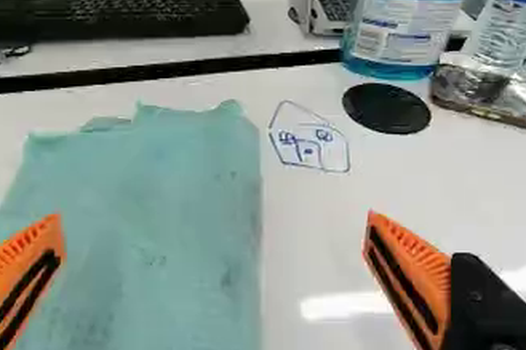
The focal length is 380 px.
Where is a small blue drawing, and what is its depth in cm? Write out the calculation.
Position in the image: (309, 138)
Edges: (268, 130), (345, 142)
Apparent size = sqrt((345 - 268)**2 + (142 - 130)**2) = 78 px
Real size ~ 7.6 cm
Depth = focal length * real size / apparent size = 380 * 7.6 / 78 = 37.0 cm
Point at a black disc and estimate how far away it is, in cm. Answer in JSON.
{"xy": [387, 107], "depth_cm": 40.9}
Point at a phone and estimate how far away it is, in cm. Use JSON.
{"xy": [522, 101], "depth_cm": 40.1}
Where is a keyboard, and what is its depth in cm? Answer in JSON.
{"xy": [74, 16], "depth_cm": 50.5}
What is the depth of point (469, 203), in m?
0.32
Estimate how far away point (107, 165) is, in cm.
33.3
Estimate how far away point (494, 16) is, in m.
0.41
